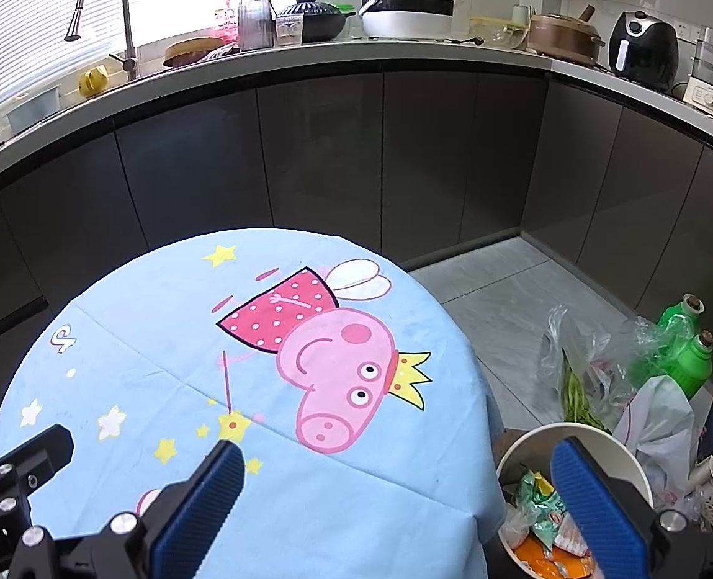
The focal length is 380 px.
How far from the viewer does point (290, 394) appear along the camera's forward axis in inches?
12.46

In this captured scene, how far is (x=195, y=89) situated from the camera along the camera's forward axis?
0.717 metres

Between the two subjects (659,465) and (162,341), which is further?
(659,465)

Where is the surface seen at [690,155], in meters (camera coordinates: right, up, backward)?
(0.944, 0.436, -0.738)

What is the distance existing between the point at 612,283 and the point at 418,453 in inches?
50.22

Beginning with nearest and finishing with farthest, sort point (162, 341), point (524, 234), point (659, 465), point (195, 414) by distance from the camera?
point (195, 414) < point (162, 341) < point (659, 465) < point (524, 234)

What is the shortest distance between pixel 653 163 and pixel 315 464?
124.3cm

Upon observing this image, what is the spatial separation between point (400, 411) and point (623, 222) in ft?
3.936

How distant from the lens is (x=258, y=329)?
0.380 metres

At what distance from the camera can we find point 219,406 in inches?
12.16

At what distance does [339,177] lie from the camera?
102.4 centimetres

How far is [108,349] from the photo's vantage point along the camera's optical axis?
37.0 cm

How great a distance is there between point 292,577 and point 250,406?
15.0 cm

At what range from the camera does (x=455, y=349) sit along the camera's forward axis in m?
0.344

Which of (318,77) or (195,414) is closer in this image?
(195,414)

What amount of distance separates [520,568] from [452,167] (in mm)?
1154

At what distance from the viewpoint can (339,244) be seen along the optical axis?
493 millimetres

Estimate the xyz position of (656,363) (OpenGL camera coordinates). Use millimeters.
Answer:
(696, -154, -674)

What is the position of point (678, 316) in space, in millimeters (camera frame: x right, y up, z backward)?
(745, -39, -654)

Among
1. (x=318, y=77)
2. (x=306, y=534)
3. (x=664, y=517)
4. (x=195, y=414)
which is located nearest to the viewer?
(x=664, y=517)

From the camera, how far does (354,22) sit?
3.732 ft

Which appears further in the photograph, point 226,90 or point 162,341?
point 226,90

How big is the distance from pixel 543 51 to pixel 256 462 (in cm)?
157.2
